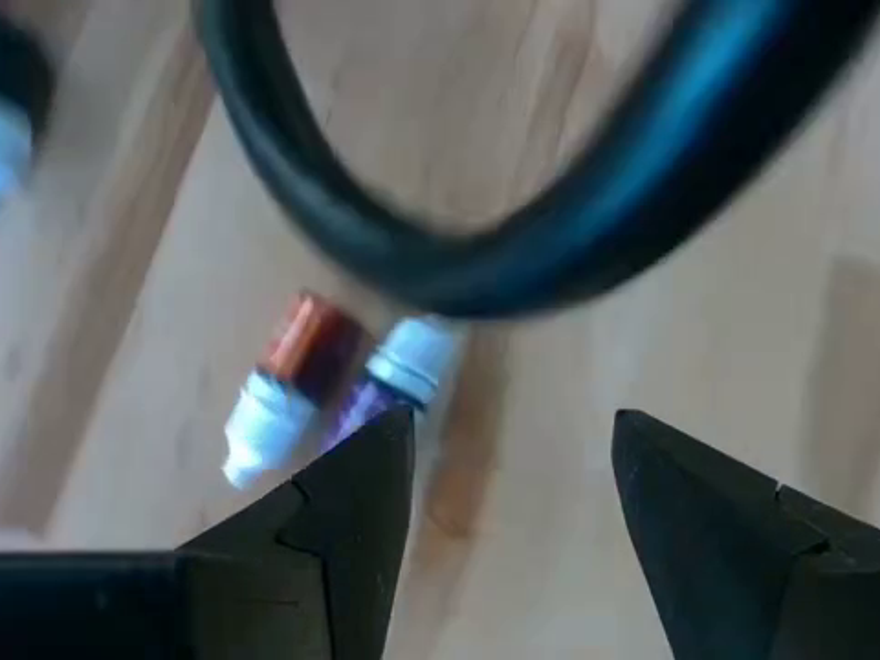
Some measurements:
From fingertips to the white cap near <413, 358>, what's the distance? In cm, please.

Distance from the claw tips to the white cap near <413, 358> is estimated at 4.3 cm.

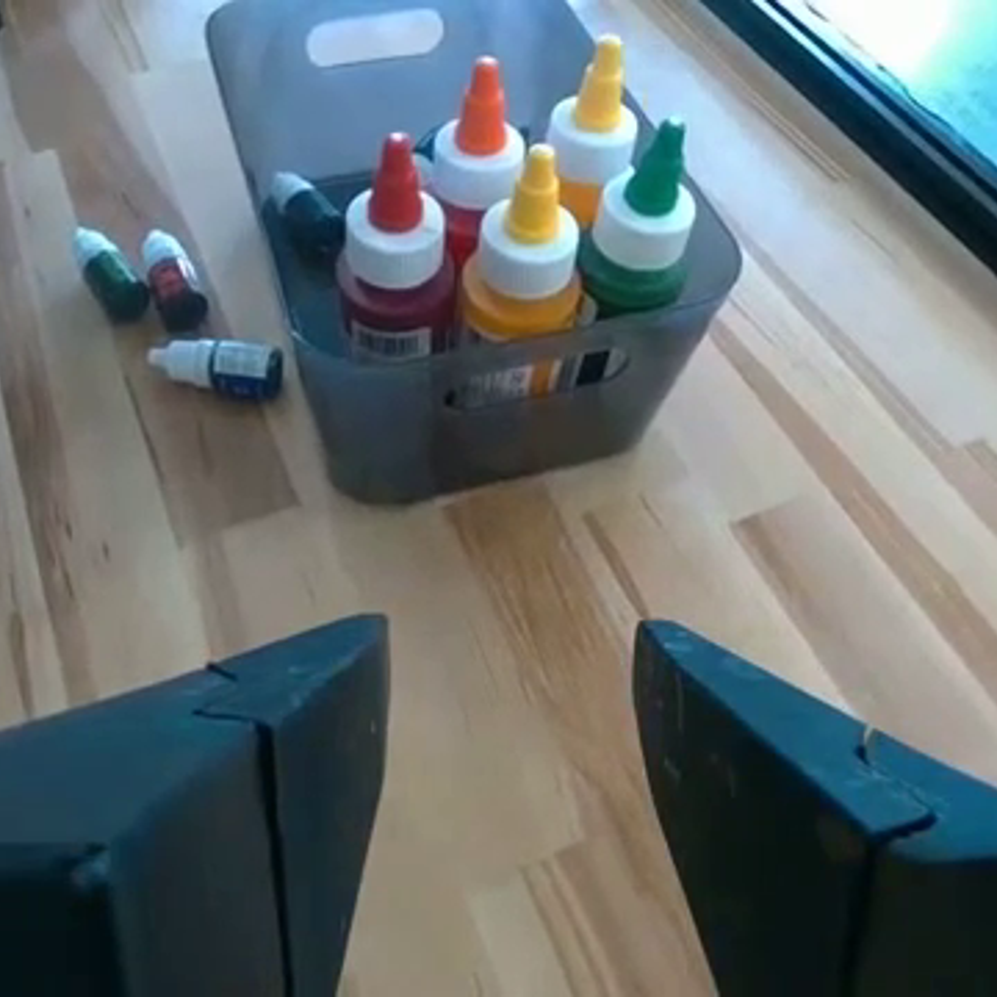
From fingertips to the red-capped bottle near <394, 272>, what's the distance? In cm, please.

Distance from the claw tips to the red-capped bottle near <394, 272> is estimated at 15.0 cm.

